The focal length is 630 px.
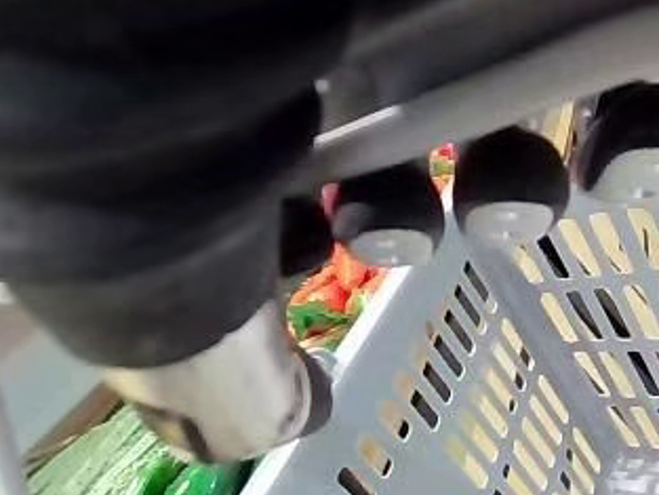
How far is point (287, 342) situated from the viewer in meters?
0.093

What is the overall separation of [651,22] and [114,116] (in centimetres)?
5.3

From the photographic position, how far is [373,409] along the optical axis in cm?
24.0

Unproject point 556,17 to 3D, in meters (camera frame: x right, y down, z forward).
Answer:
(0.024, -0.024, 0.066)

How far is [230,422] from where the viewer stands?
0.296 feet

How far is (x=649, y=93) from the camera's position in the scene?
90 mm

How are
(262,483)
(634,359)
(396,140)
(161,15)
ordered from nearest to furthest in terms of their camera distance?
(161,15) → (396,140) → (262,483) → (634,359)

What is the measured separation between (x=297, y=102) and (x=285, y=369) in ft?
0.140

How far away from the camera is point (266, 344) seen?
0.086m

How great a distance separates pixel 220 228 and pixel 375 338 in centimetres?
18.4

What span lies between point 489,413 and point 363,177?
0.213 metres

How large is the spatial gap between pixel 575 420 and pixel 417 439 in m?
0.126

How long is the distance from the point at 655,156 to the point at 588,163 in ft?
0.035

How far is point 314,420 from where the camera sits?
0.112 metres

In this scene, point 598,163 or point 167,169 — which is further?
point 598,163

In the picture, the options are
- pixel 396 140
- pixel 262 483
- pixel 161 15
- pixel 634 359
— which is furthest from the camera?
pixel 634 359

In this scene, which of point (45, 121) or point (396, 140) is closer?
point (45, 121)

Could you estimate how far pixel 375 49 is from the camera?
0.073 metres

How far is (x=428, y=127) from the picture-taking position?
0.080 meters

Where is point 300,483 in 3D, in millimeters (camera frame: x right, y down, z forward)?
(-9, 79, 213)

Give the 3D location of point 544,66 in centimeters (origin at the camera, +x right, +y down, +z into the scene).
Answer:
(2.4, -2.0, 7.1)

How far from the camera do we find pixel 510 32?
6.9 centimetres
